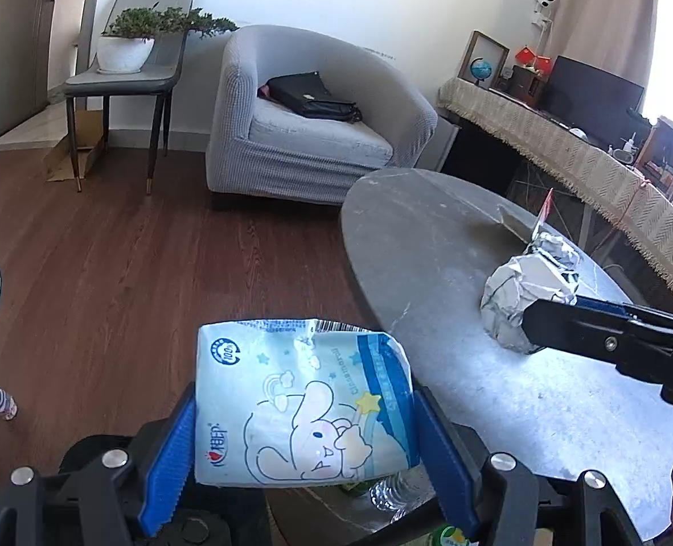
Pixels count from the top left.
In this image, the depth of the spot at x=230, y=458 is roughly ninety-one millimetres.
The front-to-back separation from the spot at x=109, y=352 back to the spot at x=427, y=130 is four hundred thirty-nine millimetres.
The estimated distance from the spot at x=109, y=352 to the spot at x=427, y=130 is one thousand one hundred thirteen millimetres.
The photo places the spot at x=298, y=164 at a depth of one thousand forty-nine millimetres.
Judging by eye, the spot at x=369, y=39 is one thousand three hundred sixty-six millimetres from the camera.
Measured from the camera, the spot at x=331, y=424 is one hundred four millimetres away.
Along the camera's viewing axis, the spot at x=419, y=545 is three hundred five millimetres out.
